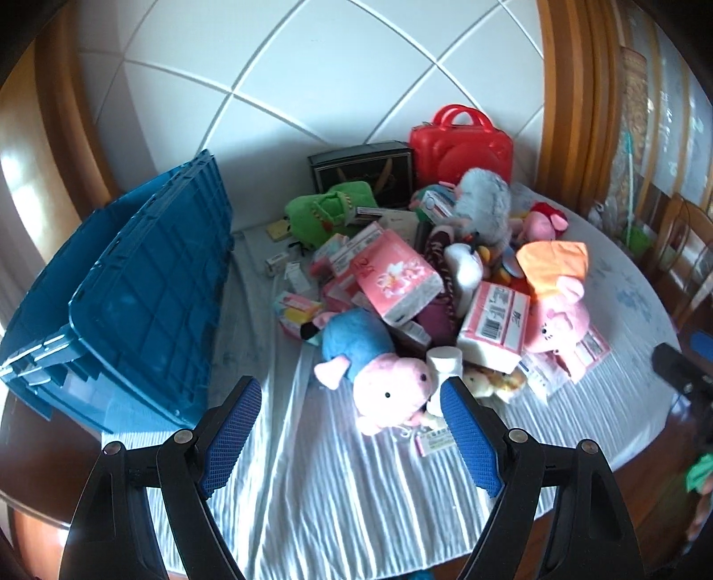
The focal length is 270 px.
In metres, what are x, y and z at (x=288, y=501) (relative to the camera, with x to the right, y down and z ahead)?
(-0.084, 0.262, 0.291)

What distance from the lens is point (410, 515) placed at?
26.3 cm

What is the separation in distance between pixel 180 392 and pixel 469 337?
1.229 feet

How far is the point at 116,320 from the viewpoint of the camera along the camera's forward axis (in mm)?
196

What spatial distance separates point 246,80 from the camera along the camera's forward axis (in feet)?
1.713

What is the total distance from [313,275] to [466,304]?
0.318 meters

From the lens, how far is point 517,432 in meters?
0.069

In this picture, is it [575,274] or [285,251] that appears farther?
[285,251]

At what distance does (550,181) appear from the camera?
2.600 feet

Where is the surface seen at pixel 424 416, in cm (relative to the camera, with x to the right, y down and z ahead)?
(9.8, 14.9, 33.8)

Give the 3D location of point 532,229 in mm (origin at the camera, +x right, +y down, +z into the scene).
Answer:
(412, -171, 511)

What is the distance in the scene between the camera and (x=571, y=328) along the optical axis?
0.966 feet

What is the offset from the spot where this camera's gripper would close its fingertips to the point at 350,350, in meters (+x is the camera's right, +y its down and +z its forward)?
(-0.001, 0.024, 0.222)

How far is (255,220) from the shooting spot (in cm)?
82.8

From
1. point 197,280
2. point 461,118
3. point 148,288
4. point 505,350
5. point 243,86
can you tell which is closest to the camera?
point 148,288

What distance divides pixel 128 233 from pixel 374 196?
24.32 inches

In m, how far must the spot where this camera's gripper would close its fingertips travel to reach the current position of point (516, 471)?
0.089

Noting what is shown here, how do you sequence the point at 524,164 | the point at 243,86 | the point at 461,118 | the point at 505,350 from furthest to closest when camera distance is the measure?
the point at 524,164 → the point at 461,118 → the point at 243,86 → the point at 505,350

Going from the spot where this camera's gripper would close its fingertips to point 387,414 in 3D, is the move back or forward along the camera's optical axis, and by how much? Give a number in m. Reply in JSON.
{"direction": "forward", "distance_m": 0.179}

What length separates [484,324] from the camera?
32.9cm

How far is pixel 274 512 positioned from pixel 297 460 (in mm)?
86

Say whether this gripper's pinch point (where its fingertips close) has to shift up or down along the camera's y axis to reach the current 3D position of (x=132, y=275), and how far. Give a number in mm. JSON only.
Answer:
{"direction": "up", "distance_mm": 67}

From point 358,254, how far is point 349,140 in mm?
515

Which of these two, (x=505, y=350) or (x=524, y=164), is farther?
(x=524, y=164)

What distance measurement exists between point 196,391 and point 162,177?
1.880 ft

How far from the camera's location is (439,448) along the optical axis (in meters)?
0.309

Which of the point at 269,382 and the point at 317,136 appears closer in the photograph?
the point at 269,382
